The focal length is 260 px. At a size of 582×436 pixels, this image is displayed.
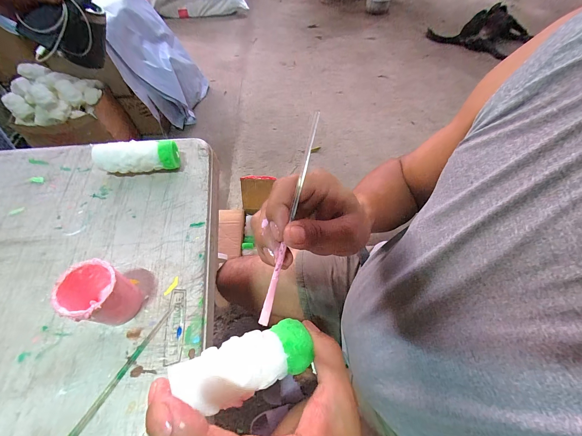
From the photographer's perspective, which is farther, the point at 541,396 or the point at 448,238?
the point at 448,238

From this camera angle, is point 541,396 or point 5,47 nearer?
point 541,396

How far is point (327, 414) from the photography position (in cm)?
17.1

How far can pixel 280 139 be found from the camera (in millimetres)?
1562

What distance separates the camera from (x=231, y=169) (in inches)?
55.06

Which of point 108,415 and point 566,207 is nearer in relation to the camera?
point 566,207

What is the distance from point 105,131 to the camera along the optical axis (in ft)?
3.911

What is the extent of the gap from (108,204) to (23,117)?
1213mm

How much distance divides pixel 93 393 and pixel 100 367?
2.1cm

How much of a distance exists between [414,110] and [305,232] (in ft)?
6.334

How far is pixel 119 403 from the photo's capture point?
0.771 ft

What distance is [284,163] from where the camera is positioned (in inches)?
57.40

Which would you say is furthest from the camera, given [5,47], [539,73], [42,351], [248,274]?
[5,47]

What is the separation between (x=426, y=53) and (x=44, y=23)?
8.607 ft

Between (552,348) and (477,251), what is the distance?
0.243 ft

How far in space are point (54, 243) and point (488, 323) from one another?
46.6cm

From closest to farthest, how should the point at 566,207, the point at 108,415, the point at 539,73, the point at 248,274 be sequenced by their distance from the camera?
the point at 566,207
the point at 539,73
the point at 108,415
the point at 248,274

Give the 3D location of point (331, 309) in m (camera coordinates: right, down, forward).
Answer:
(0.084, 0.188, 0.525)

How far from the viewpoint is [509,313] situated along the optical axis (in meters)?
0.186

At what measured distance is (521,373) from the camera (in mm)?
174

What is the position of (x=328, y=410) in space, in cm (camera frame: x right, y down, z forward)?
(2.6, 13.1, 17.3)

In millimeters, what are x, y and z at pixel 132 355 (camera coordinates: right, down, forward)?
(-158, 138, 255)

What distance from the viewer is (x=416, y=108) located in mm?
1787
